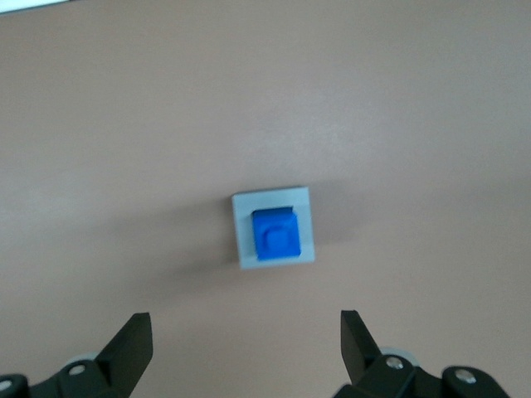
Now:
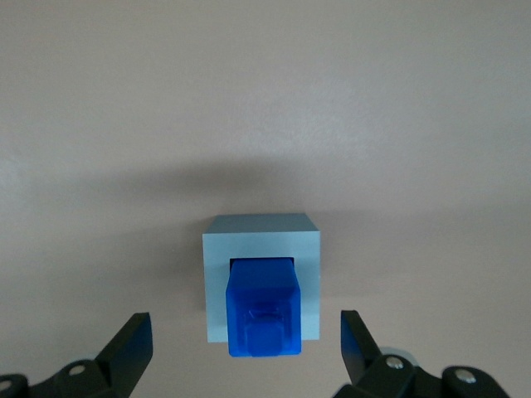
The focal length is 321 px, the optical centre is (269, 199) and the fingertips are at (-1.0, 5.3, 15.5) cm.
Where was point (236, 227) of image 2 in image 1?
[253, 193]
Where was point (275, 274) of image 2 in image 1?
[281, 213]
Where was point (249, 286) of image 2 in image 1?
[266, 217]
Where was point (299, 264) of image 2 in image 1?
[296, 210]
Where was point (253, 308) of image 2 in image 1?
[269, 228]
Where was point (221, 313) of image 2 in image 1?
[249, 248]
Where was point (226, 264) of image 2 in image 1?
[249, 215]
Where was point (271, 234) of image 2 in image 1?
[277, 192]
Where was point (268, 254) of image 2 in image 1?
[276, 205]
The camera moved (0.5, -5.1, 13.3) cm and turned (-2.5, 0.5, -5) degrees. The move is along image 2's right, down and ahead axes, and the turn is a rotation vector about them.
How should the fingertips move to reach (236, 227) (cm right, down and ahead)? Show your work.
Match in image 1: (253, 193)
Lens distortion: small
With the camera's turn undone = (253, 193) rotated by (2.5, -0.5, 5) degrees = (251, 177)
Disparity in y = 177 - 227 = -50 px
Pixels from centre = 177 - 199 = -22 px
Depth = (focal length * move down - pixels from centre * move ahead) / disparity = (321 * (-5.1) - (-22) * 13.3) / (-50) = (-1637.1 - (-292.6)) / (-50) = -1344.5 / (-50) = 26.9 cm
Right of the camera = (x - centre x) * depth / focal length = (236 - 269) * 26.9 / 321 = -2.8 cm
Down from the camera = (y - centre y) * depth / focal length = (227 - 199) * 26.9 / 321 = 2.3 cm
From the fingertips = (right, down, depth) - fingertips = (-2.8, 2.3, 26.9) - (-1.0, 5.3, 15.5) = (-1.8, -3.0, 11.4) cm
Between the fingers? no
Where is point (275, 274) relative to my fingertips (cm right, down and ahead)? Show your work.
Match in image 1: (281, 213)
Lens distortion: small
With the camera's turn undone = (281, 213) rotated by (2.5, -0.5, 5) degrees = (278, 200)
Disparity in y = 200 - 274 = -74 px
Pixels from centre = 200 - 199 = 1 px
Depth = (focal length * move down - pixels from centre * move ahead) / disparity = (321 * (-5.1) - 1 * 13.3) / (-74) = (-1637.1 - 13.3) / (-74) = -1650.4 / (-74) = 22.3 cm
Right of the camera = (x - centre x) * depth / focal length = (275 - 269) * 22.3 / 321 = 0.4 cm
Down from the camera = (y - centre y) * depth / focal length = (274 - 199) * 22.3 / 321 = 5.2 cm
From the fingertips = (right, down, depth) - fingertips = (0.4, 5.2, 22.3) - (-1.0, 5.3, 15.5) = (1.4, -0.1, 6.8) cm
Between the fingers? no
